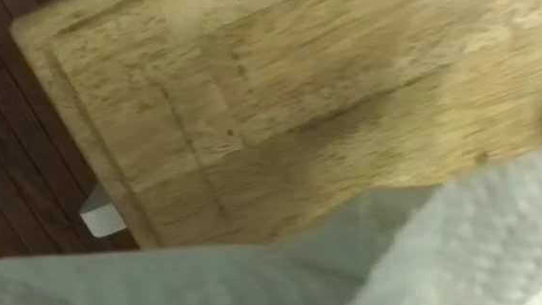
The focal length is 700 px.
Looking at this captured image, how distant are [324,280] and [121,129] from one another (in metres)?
0.267

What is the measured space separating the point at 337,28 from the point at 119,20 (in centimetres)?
11.1

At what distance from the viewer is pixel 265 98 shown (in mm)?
380

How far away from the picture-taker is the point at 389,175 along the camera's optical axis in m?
0.396

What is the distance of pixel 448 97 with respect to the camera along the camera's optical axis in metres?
0.379

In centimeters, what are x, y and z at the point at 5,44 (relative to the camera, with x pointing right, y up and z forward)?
(-48.9, 19.6, 132.5)

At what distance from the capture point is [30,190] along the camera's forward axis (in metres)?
1.426

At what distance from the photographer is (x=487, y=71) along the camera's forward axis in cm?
37.5

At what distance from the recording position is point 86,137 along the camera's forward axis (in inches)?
15.42

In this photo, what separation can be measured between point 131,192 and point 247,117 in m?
0.082

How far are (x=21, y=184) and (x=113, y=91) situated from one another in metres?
1.126

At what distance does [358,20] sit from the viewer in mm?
366

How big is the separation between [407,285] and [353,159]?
261 mm

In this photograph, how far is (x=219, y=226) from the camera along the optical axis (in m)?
0.407

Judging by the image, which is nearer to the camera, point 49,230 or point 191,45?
point 191,45

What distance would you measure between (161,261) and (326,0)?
24.2cm

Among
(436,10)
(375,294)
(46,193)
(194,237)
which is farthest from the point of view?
(46,193)

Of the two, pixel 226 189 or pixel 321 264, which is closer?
pixel 321 264

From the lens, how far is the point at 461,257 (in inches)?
5.33

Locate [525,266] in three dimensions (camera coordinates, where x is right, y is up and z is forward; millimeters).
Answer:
(50, -22, 135)

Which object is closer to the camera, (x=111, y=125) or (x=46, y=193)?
(x=111, y=125)

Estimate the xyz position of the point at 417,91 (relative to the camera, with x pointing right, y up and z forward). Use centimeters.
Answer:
(7.8, 3.2, 37.9)

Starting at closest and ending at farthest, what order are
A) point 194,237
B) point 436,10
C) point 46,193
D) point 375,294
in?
point 375,294 < point 436,10 < point 194,237 < point 46,193
